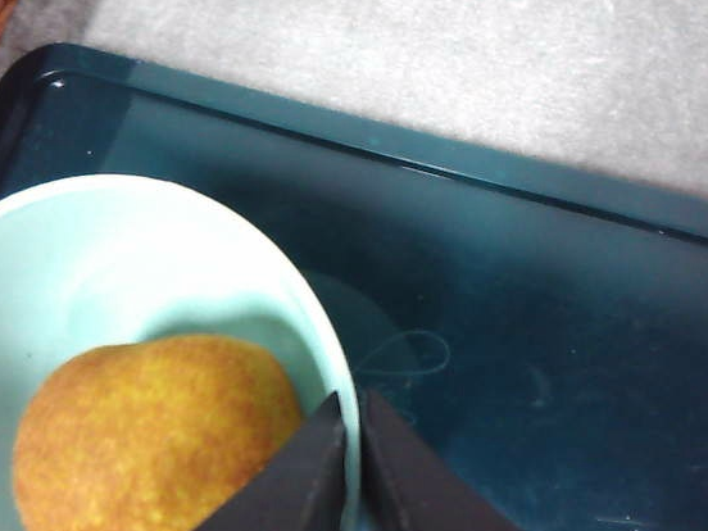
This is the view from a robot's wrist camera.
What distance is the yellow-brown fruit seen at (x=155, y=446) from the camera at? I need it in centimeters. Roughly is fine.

12

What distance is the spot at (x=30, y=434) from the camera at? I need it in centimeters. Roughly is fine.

13

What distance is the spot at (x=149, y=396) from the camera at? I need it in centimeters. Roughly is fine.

13

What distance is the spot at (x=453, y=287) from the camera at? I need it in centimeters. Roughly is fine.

17

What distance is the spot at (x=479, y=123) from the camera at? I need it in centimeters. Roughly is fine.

18

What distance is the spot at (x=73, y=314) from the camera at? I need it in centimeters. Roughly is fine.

16

